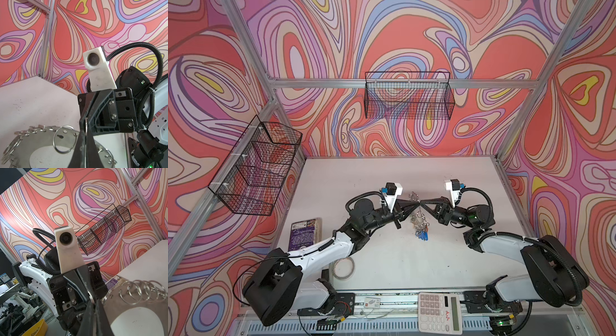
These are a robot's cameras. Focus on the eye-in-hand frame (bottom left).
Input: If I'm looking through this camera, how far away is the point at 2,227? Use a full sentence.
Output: The camera is separated from the point at 2,227 by 72.9 cm.
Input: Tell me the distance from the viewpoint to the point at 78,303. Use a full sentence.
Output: Measured from the camera, the point at 78,303 is 16.6 cm away.
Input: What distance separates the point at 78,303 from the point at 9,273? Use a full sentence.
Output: The distance of the point at 78,303 from the point at 9,273 is about 89.4 cm.
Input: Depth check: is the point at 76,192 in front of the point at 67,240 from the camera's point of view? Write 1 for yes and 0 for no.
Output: 0
